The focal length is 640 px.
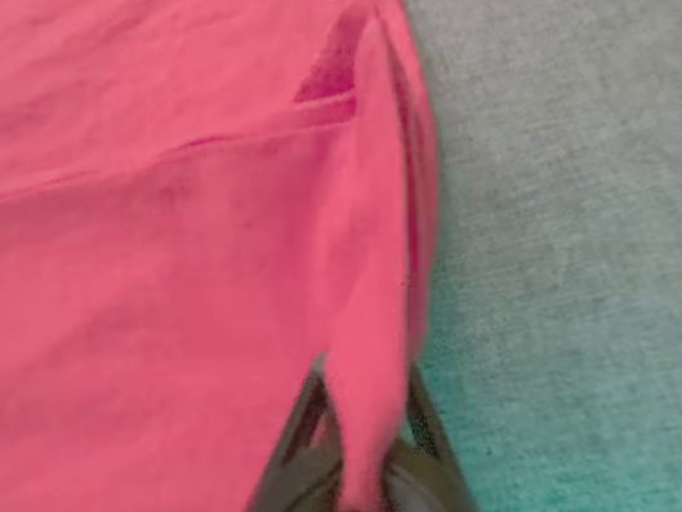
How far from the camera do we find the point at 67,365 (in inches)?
4.35

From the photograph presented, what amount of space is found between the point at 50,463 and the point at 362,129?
0.254 ft

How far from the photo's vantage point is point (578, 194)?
117mm

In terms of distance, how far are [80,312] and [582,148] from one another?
0.098m

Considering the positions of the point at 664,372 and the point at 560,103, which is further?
the point at 560,103

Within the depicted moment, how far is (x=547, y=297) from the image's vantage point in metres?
0.109

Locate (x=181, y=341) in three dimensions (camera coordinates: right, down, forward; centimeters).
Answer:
(-2.7, 1.5, 11.0)

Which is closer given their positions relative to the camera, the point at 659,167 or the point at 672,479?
the point at 672,479

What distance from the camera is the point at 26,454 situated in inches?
4.16

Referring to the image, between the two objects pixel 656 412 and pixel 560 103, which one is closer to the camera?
pixel 656 412

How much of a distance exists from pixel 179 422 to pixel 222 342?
0.048ft

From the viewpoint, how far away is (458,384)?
105 mm

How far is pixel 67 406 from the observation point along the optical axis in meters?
0.108

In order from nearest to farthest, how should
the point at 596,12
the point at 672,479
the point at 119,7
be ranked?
the point at 672,479 → the point at 596,12 → the point at 119,7

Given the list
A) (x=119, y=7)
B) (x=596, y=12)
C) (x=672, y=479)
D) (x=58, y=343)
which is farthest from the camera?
(x=119, y=7)

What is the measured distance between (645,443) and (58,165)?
0.123 meters

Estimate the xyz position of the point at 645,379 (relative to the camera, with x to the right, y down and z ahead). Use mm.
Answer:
(47, 19, 98)

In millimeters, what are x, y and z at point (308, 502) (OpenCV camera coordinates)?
(-3, 28, 72)

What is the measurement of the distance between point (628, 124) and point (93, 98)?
0.115 metres

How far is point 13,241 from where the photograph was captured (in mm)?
125

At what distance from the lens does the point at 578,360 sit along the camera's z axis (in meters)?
0.102

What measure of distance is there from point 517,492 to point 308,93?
83 mm

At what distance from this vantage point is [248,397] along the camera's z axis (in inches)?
4.06
